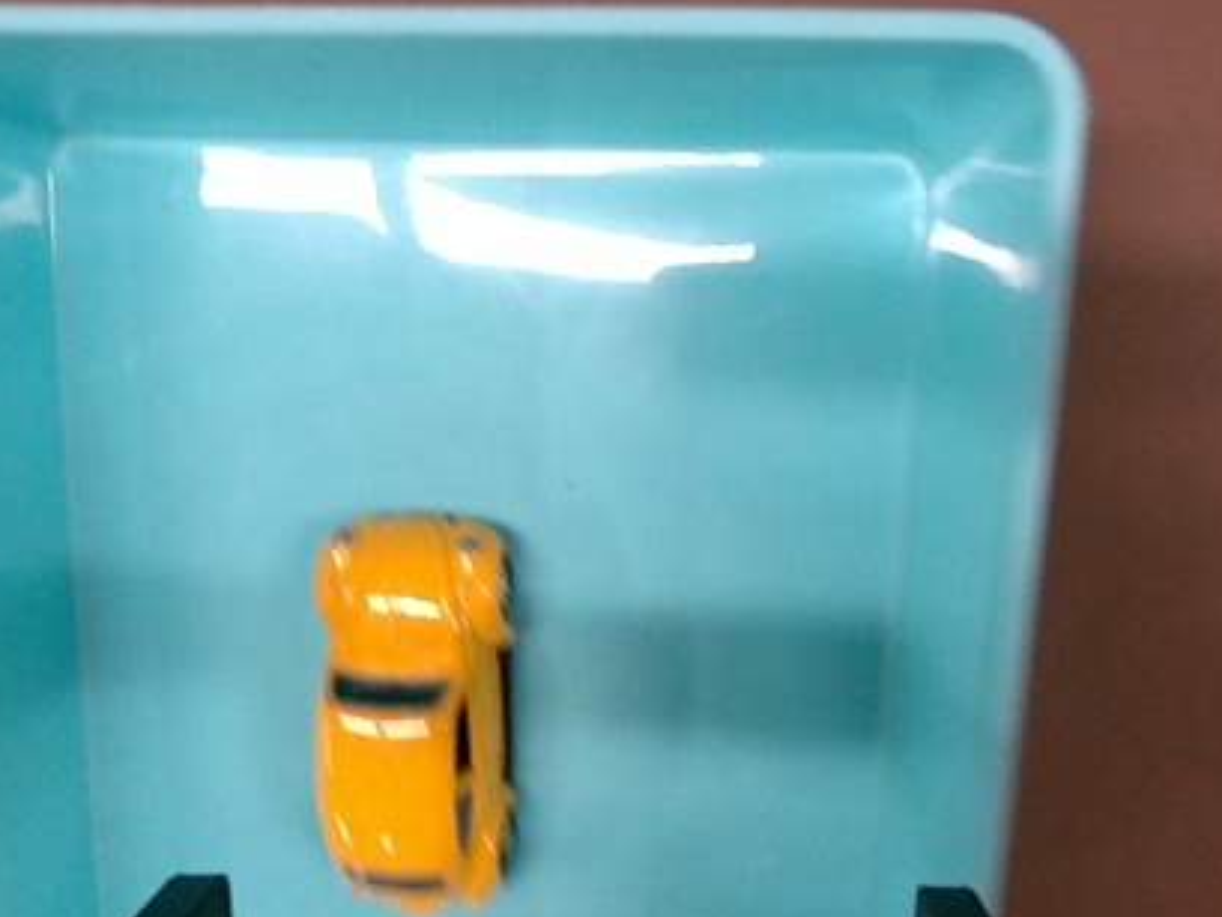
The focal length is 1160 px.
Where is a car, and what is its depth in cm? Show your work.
Pixel: (410, 583)
Edge pixels: (412, 514), (418, 914)
Span in the image = sqrt((418 - 412)**2 + (914 - 514)**2) = 400 px
Physical span ~ 10.2 cm
Depth = focal length * physical span / span in the image = 1160 * 10.2 / 400 = 29.6 cm
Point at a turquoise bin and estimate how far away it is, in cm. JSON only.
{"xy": [79, 306], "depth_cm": 29.9}
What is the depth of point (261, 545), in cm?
30.7
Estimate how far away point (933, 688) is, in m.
0.259
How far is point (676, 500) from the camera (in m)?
0.292
